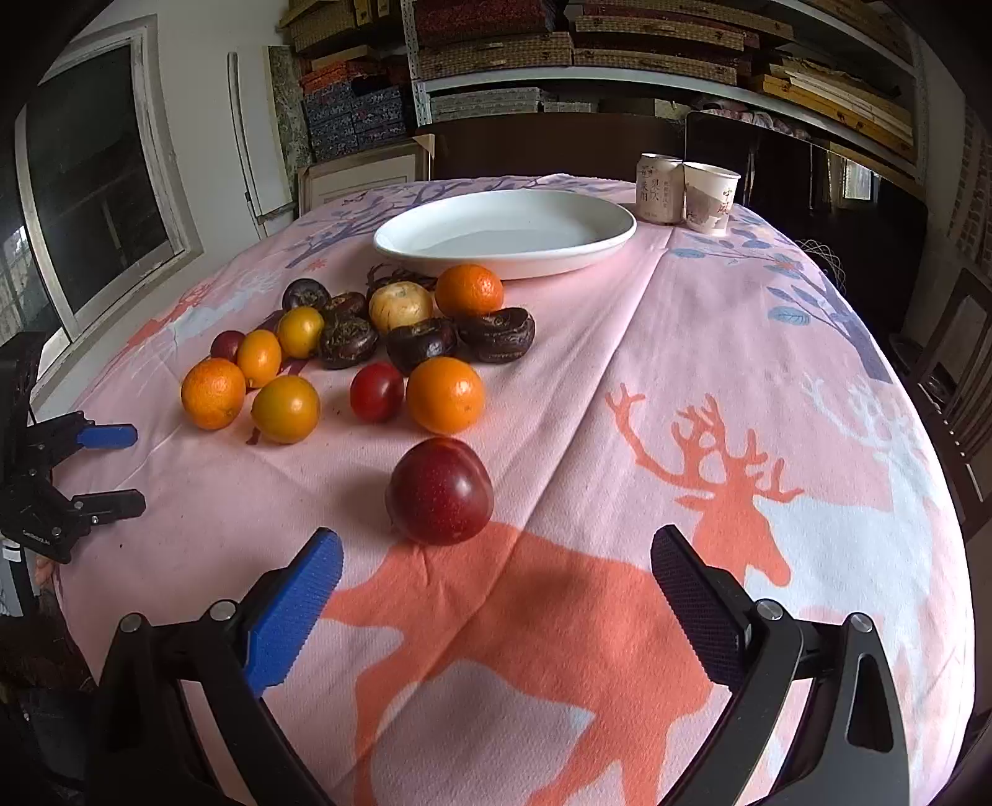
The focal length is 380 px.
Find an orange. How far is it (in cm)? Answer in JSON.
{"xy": [446, 393], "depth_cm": 16.9}
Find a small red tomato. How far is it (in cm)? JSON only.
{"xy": [377, 387], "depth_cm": 18.5}
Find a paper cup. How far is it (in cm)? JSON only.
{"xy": [711, 186], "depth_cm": 32.5}
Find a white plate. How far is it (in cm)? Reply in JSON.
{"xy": [521, 233], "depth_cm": 37.4}
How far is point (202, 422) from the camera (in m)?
0.187
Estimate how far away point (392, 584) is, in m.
0.128
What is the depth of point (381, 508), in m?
0.154
